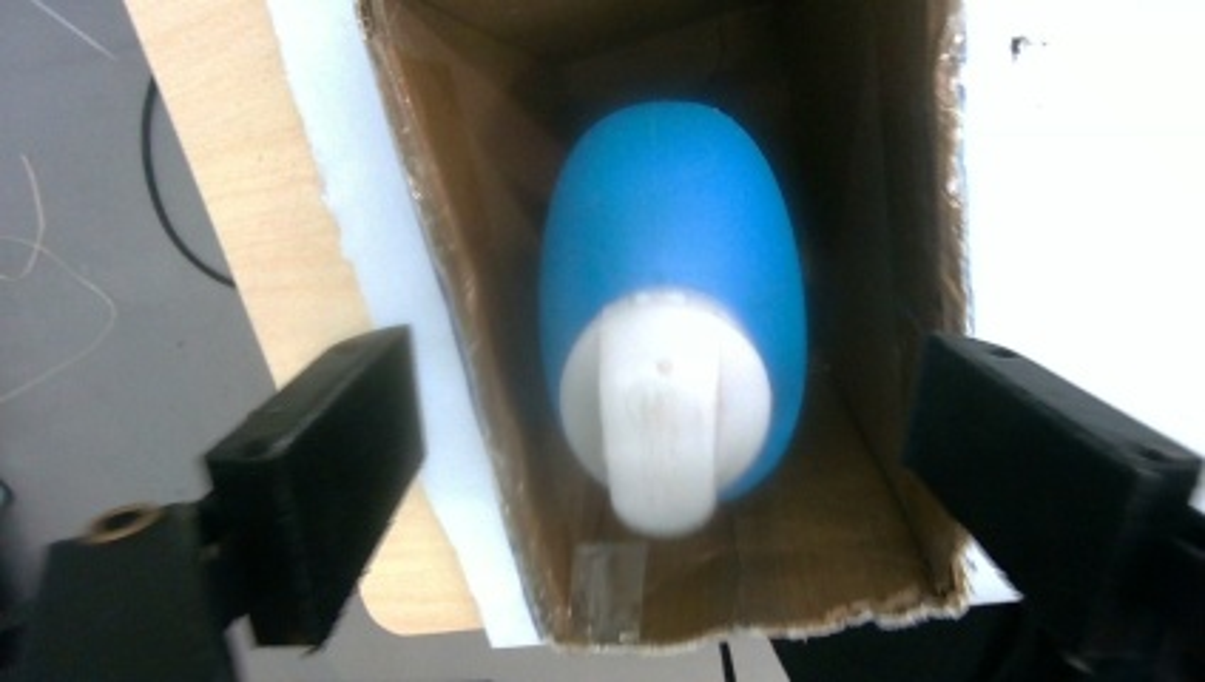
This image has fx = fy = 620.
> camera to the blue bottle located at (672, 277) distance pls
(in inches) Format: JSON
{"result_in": 4.1}
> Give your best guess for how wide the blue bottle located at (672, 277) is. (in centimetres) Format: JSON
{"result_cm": 5.1}
